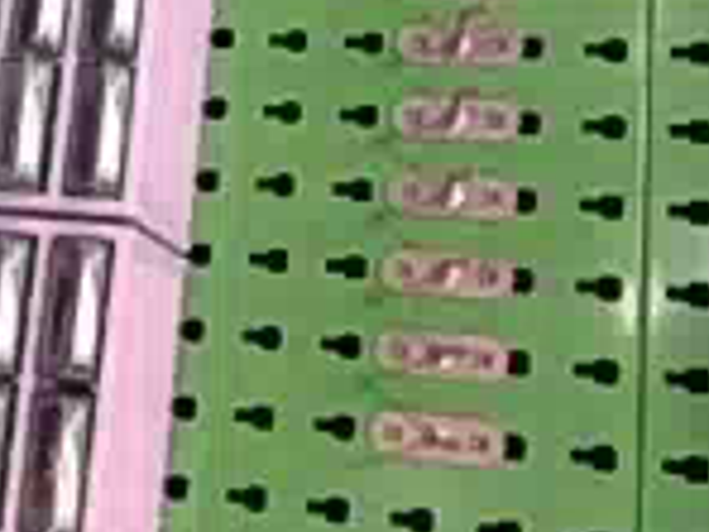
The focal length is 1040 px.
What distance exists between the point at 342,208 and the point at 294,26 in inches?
5.10

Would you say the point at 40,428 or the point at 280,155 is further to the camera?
the point at 280,155

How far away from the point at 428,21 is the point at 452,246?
150mm

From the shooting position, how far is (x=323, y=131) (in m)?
0.693

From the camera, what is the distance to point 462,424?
2.190ft

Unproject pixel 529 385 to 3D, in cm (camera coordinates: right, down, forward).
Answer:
(10.0, 7.1, 67.0)

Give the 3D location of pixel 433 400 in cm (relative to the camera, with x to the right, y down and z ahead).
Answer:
(4.4, 8.1, 67.0)

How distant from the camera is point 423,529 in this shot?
67.5cm

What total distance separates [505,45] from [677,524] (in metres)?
0.303

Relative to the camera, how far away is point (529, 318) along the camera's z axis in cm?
67.5

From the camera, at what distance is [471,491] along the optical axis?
26.10 inches

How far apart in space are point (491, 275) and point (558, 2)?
0.600ft

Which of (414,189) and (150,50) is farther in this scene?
(414,189)

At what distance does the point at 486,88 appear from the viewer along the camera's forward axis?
2.272 ft

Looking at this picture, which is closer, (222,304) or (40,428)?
(40,428)

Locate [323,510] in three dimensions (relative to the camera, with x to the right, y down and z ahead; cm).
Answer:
(-2.3, 15.2, 67.4)

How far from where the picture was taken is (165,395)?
2.137 feet

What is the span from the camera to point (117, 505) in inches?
21.85

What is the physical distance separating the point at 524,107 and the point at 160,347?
276 mm

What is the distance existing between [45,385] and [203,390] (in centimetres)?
16.9

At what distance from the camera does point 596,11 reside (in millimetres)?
696
